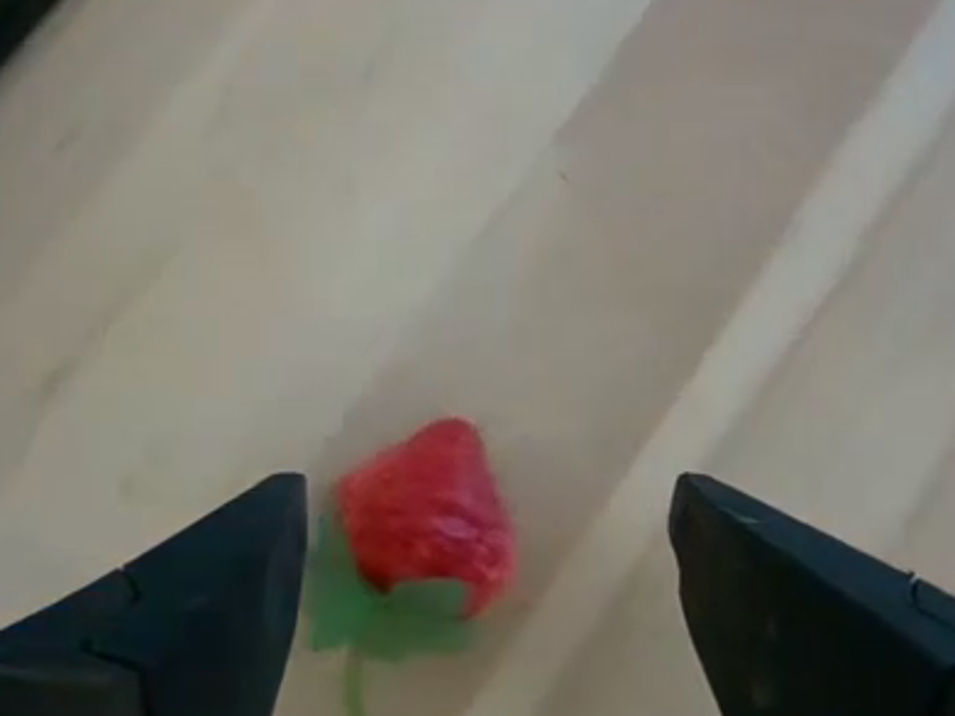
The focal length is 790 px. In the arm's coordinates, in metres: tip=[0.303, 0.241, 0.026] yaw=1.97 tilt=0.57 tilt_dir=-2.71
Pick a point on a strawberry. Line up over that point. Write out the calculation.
Strawberry: pixel (423, 514)
Spot straight below the gripper: (489, 517)
Offset right in the picture ≈ -0.010 m
Offset up in the picture ≈ 0.001 m
Picture right, in the arm's axes = (cos(yaw), sin(yaw)) = (cos(1.97), sin(1.97)) = (-0.389, 0.921)
Picture up, in the arm's axes = (-sin(yaw), cos(yaw)) = (-0.921, -0.389)
Move = offset right × picture right + offset up × picture up = -0.010 × (-0.389, 0.921) + 0.001 × (-0.921, -0.389) = (0.003, -0.010) m
Goal = tip + move = (0.303, 0.241) + (0.003, -0.010) = (0.306, 0.231) m
Distance to move = √(0.003² + (-0.010)²) = 0.010 m
Already lined up (within 0.02 m)? 0.010 < 0.02, so yes
